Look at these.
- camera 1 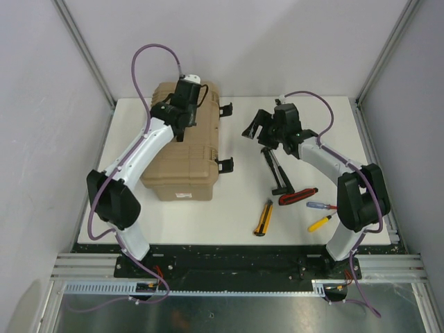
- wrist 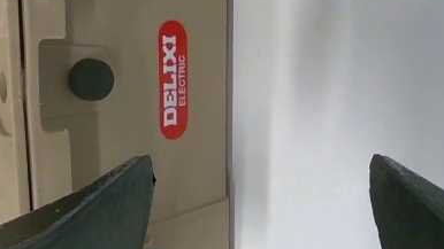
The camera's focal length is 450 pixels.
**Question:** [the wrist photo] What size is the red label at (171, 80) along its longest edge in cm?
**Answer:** I'd put the red label at (171, 80) at 7.7 cm.

